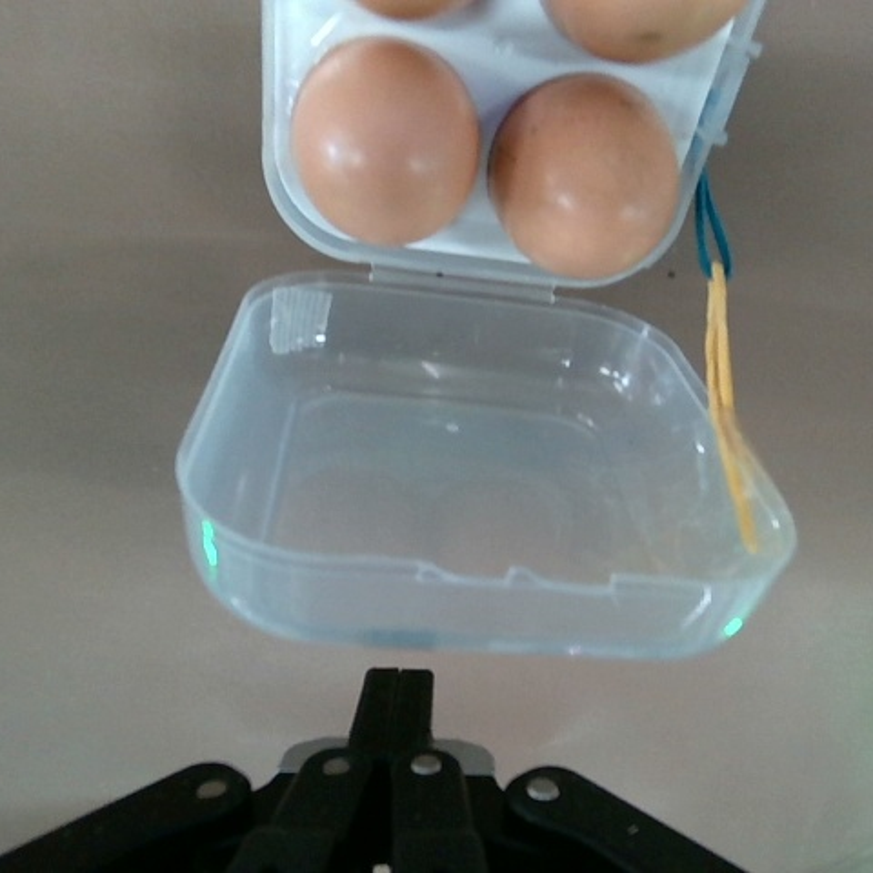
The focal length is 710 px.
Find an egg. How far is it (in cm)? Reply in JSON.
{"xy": [386, 135], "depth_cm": 15.3}
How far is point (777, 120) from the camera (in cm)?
19.1
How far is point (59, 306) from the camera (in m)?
0.22
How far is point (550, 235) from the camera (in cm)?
16.5
